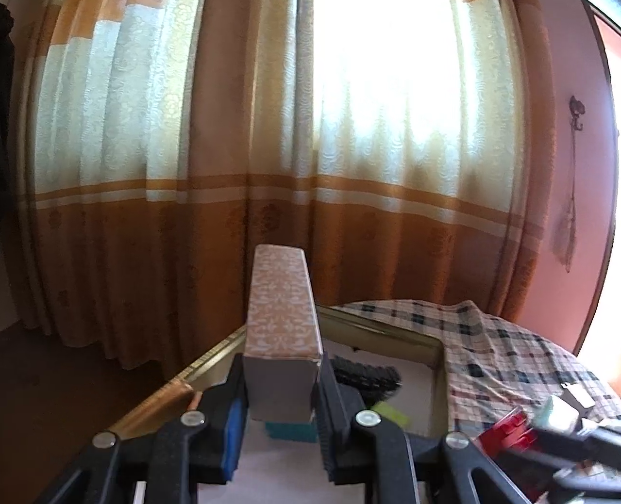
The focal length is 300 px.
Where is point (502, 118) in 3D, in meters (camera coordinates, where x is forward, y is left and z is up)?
(0.590, -0.497, 0.356)

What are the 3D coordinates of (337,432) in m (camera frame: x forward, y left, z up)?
(0.070, -0.008, -0.049)

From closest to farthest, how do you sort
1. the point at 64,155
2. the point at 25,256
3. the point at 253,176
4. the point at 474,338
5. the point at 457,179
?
the point at 474,338 < the point at 457,179 < the point at 253,176 < the point at 64,155 < the point at 25,256

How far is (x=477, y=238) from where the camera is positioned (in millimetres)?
694

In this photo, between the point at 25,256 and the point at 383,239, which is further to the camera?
the point at 25,256

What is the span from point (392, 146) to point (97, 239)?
96.1 centimetres

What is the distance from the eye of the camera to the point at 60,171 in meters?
0.808

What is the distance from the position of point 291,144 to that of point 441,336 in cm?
55.0

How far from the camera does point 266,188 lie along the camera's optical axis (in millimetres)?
741

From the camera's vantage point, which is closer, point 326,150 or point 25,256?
point 326,150

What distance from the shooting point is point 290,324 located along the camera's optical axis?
0.101 metres

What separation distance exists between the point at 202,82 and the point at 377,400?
0.717m

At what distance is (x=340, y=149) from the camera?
67.6 centimetres

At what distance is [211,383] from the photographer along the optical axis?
230mm

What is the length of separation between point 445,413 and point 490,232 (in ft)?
2.056

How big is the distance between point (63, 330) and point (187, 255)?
0.912 m

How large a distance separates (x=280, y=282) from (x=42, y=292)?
148.8 cm

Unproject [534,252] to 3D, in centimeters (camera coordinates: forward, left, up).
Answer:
(60.1, -57.5, 2.1)

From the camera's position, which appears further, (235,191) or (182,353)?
(182,353)

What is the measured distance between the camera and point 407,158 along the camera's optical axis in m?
0.673

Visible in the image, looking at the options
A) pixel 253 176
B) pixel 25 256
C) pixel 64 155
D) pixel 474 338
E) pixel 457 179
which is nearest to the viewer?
pixel 474 338

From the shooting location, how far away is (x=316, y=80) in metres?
0.654

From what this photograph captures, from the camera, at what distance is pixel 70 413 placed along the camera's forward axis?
694 millimetres
